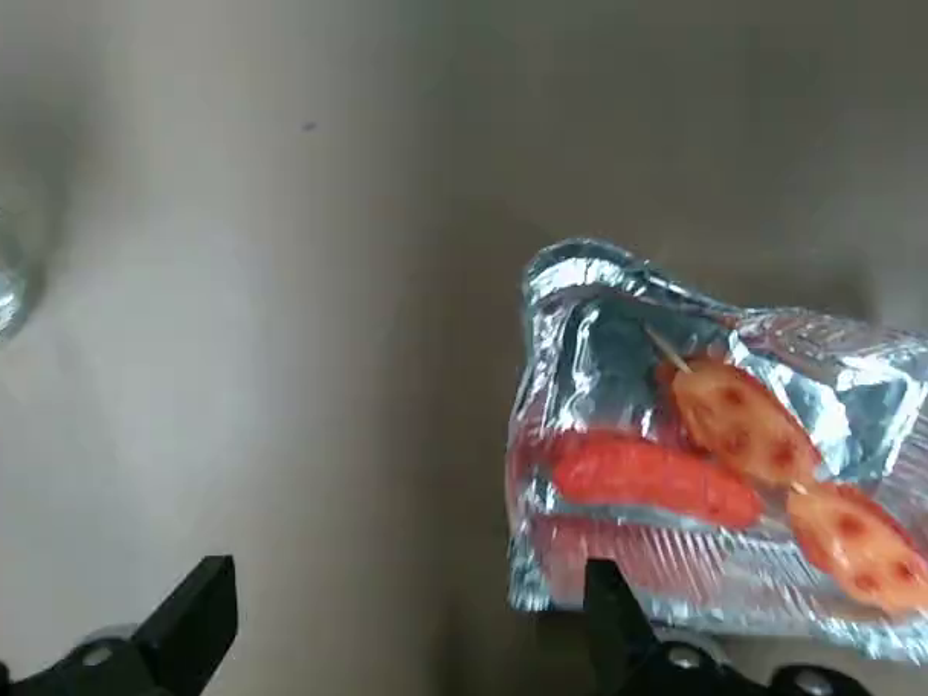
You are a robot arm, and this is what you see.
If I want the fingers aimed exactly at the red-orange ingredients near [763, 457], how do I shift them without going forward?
Right 136 mm and up 7 mm.

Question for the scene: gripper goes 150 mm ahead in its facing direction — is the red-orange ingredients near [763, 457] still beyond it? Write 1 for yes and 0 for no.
0

